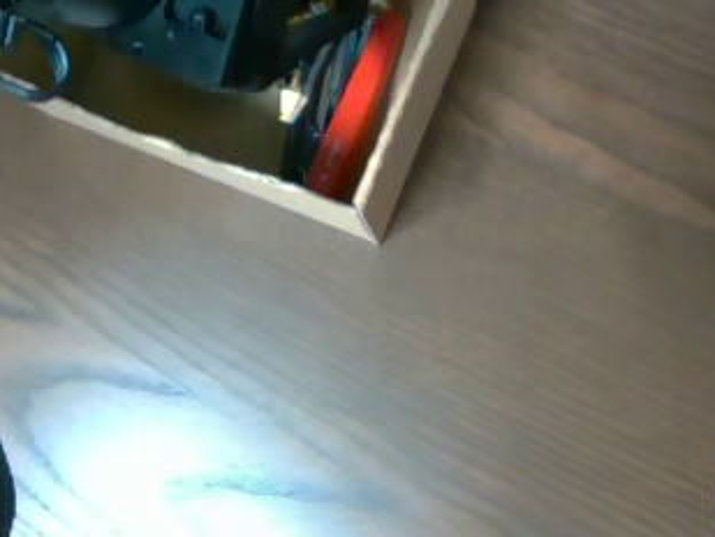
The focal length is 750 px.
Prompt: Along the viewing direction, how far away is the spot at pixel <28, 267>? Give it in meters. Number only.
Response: 0.394

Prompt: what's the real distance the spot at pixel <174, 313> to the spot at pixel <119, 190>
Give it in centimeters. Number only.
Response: 7.2

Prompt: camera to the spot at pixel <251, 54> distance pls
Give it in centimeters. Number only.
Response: 20.1

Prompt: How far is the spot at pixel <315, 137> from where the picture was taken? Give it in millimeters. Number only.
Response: 360

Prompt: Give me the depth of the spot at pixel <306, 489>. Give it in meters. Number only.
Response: 0.369

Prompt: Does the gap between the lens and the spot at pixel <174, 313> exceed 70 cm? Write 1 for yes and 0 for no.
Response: 0

